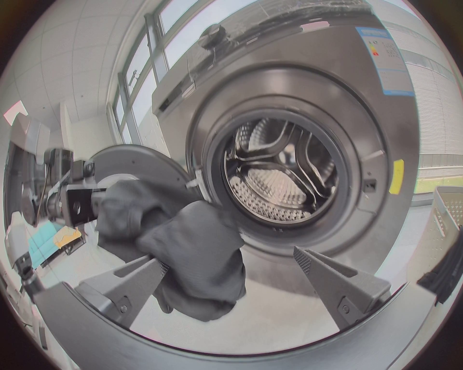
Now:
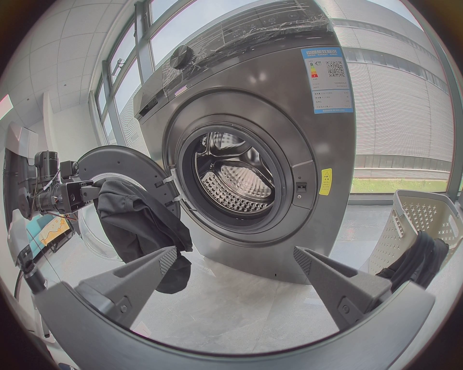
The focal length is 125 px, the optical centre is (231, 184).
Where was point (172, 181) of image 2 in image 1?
[197, 185]
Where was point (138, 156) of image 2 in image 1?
[156, 155]
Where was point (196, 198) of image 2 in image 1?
[225, 206]
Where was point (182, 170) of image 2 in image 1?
[211, 172]
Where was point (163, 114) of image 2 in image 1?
[188, 104]
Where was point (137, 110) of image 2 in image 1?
[156, 106]
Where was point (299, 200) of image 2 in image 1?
[365, 202]
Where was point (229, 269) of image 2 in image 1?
[258, 286]
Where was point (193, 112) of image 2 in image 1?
[228, 96]
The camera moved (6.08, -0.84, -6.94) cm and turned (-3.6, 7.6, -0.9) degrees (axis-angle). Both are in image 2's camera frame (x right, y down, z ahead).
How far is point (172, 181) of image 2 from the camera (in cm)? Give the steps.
Same point in image 1: (197, 185)
Lens distortion: small
Corrected for the turn = (197, 185) rotated by (3.6, -7.6, 0.9) degrees = (178, 176)
Parallax in x = 178 - 172 = 6 px, too small to triangulate
Estimated depth ≈ 41.5 cm
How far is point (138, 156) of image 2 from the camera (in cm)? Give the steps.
Same point in image 1: (156, 155)
Lens distortion: too large to triangulate
Estimated depth ≈ 32.6 cm
